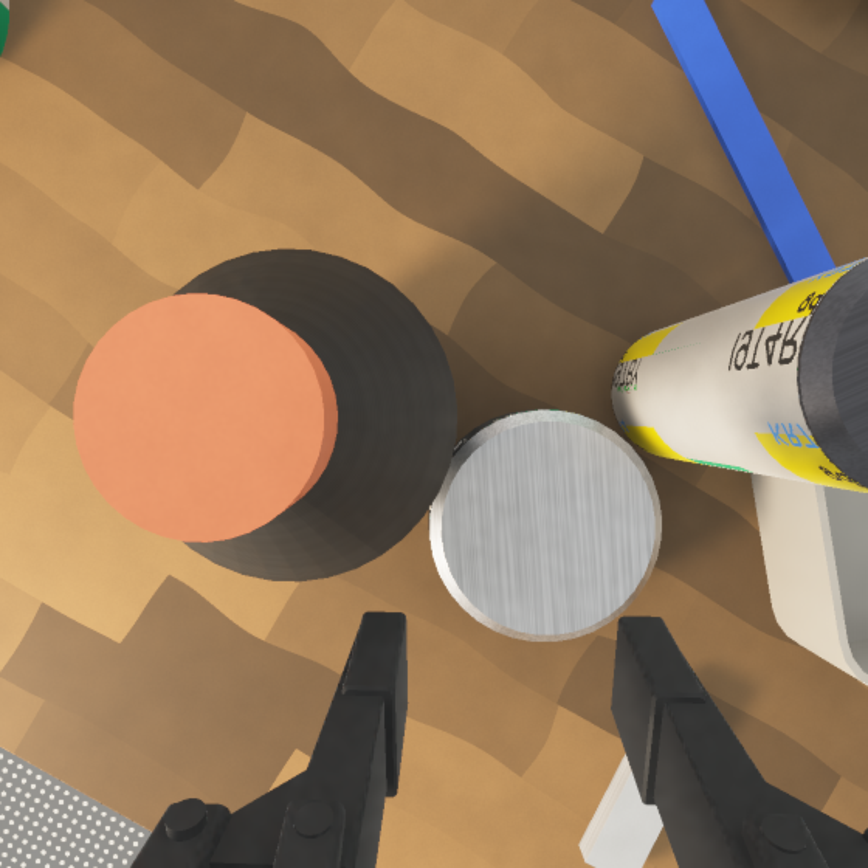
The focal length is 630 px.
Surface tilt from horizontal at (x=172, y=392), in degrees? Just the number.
0
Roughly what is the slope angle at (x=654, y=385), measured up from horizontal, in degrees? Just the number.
90
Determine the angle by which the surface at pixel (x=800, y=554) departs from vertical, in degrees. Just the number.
0
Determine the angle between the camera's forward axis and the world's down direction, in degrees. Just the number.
2
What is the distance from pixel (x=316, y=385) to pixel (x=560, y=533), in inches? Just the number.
6.5
